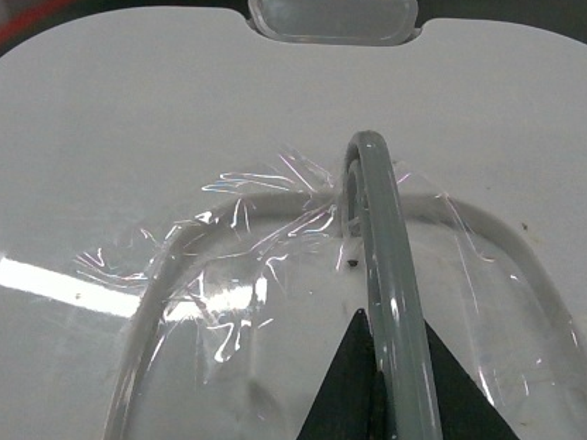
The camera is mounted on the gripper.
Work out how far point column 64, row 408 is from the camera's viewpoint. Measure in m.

around 0.118m

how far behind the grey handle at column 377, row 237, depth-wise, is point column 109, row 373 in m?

around 0.032m

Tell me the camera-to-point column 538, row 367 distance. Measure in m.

around 0.120m

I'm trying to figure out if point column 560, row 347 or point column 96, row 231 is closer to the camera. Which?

point column 560, row 347

